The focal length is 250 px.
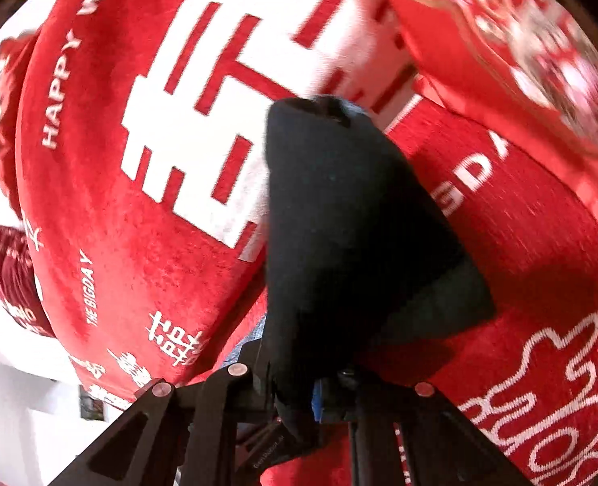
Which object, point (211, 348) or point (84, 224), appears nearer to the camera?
point (84, 224)

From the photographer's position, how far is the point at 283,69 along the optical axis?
0.687 ft

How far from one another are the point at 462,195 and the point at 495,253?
5.5 centimetres

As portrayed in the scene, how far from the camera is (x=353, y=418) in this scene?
0.060 meters

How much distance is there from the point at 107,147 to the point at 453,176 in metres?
0.431

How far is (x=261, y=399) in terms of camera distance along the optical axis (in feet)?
0.218

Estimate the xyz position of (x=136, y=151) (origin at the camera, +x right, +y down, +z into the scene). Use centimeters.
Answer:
(-21.8, -12.8, 26.9)

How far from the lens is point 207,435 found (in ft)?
0.148

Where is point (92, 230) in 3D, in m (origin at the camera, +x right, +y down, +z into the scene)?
(-0.383, -0.030, 0.344)

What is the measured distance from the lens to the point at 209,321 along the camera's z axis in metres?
0.416

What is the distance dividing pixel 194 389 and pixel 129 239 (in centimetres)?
37.4

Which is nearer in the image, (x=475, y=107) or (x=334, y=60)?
(x=475, y=107)

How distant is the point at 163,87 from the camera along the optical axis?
0.737 feet

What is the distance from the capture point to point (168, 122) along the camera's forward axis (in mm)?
247

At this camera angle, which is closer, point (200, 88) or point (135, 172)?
point (200, 88)

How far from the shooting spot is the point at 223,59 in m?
0.206

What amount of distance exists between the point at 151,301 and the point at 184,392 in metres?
0.426

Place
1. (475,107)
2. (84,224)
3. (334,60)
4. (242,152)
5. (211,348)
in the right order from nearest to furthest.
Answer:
(475,107) < (334,60) < (242,152) < (84,224) < (211,348)

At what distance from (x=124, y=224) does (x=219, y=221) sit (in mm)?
180

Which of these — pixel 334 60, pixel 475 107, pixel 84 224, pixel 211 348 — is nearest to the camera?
pixel 475 107

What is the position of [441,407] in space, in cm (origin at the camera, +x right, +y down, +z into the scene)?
(4.3, 4.8, 5.3)

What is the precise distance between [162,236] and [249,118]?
213mm

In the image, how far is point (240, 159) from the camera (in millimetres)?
266
